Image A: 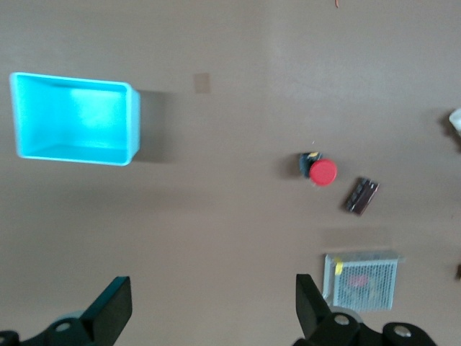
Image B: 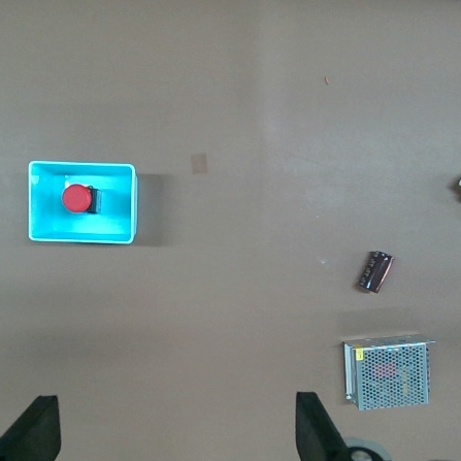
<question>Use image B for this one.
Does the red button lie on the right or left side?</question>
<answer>left</answer>
